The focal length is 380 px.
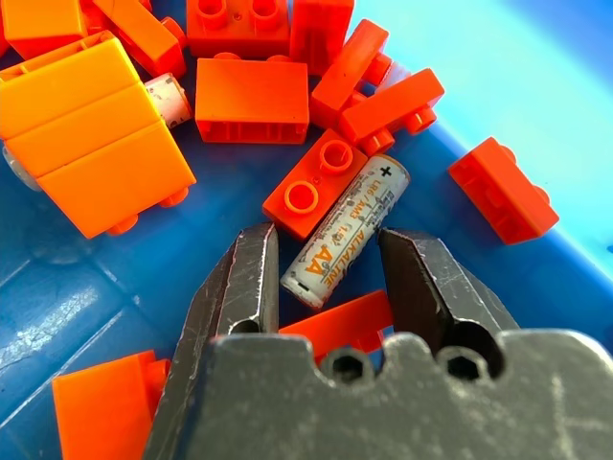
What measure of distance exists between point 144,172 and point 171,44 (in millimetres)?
41

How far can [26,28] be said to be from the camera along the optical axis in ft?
0.317

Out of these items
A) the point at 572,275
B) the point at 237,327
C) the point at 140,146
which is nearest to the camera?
the point at 237,327

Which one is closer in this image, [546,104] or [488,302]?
[488,302]

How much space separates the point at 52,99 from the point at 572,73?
0.182m

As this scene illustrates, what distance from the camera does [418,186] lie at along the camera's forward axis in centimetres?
12.4

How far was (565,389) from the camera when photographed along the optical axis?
0.160 feet

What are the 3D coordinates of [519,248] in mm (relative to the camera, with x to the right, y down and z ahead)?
(70, 6, 120)

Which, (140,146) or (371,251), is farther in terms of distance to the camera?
(371,251)

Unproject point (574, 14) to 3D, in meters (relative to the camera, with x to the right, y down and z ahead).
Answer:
(0.117, -0.092, 0.159)

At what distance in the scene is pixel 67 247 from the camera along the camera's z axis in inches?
4.23

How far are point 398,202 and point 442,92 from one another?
0.119ft

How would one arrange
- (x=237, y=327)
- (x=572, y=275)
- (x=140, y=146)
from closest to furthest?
(x=237, y=327) < (x=140, y=146) < (x=572, y=275)

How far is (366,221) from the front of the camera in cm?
11.0

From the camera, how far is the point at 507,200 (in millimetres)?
108

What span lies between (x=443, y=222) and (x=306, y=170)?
4.8 centimetres

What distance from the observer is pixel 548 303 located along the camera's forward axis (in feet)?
0.375

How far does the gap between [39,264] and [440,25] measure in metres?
0.161

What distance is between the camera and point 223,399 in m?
0.047

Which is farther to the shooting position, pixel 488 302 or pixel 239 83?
pixel 239 83

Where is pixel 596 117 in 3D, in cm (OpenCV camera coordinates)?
(11.5, -4.4, 14.5)

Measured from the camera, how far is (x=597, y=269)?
0.118 m
